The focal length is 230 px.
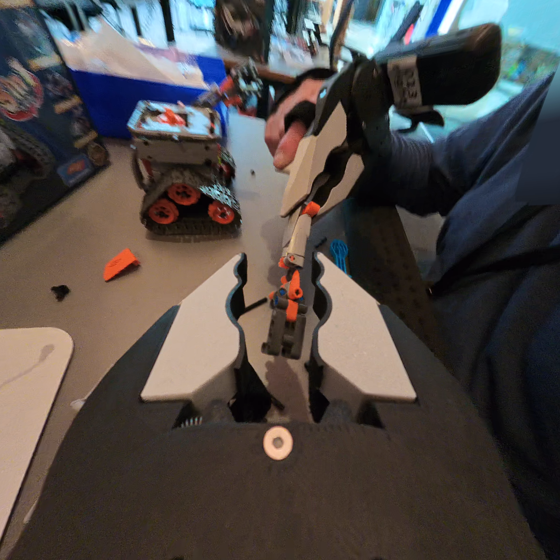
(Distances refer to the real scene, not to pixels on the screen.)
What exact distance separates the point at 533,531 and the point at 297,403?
261 mm

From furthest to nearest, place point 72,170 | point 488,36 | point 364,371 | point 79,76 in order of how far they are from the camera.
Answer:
point 79,76 > point 72,170 > point 488,36 > point 364,371

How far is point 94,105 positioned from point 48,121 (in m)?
0.147

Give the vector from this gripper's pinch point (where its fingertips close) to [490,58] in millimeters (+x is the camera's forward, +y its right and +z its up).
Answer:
(1, 137, 128)

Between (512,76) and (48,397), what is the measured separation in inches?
197.71

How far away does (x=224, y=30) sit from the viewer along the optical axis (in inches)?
54.85

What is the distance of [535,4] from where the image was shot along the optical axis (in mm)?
2625

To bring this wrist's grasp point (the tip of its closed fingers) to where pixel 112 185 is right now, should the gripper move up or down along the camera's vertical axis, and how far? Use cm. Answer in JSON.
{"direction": "up", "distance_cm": 13.2}

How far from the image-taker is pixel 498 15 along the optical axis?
284.8 cm

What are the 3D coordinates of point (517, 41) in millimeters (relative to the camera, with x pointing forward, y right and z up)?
(2838, 2866, 2883)

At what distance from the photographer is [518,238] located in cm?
23.9

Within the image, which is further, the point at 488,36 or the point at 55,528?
the point at 488,36

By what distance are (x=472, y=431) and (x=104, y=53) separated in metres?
0.570

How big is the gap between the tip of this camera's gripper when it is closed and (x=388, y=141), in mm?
196

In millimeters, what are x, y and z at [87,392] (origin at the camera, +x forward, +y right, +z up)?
(202, -166, -97)

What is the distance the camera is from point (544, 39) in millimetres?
2674

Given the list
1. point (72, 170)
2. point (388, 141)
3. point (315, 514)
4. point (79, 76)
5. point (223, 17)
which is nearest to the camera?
point (315, 514)

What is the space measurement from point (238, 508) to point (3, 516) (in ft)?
0.774

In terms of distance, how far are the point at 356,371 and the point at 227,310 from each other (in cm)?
5.0

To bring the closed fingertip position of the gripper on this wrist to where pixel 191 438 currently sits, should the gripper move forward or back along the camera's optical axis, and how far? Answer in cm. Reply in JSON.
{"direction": "back", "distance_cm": 10.2}

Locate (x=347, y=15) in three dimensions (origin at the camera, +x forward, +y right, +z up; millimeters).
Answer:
(1842, 527, 2075)

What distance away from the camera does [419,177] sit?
369 millimetres

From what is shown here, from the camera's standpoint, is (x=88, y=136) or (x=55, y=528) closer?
(x=55, y=528)

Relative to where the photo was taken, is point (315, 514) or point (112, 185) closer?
point (315, 514)

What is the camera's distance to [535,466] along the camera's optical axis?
209mm

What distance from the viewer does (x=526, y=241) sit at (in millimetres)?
232

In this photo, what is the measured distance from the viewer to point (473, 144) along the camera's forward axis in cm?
31.6
